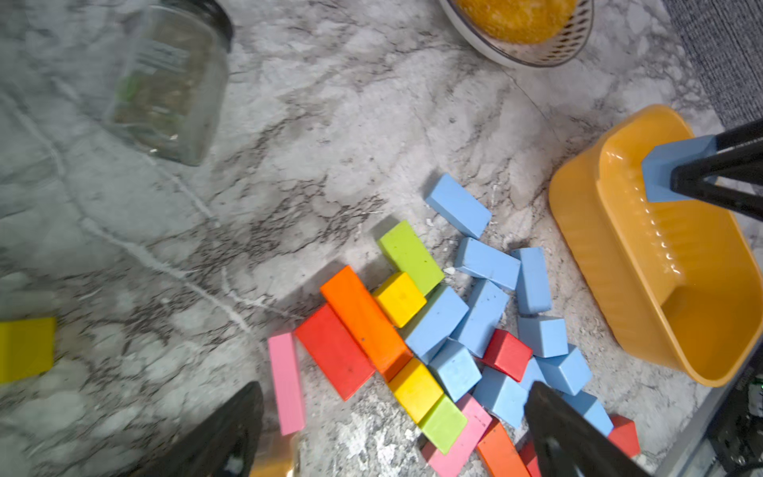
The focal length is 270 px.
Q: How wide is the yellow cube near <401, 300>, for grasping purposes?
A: 3.0 cm
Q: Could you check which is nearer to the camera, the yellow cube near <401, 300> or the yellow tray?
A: The yellow cube
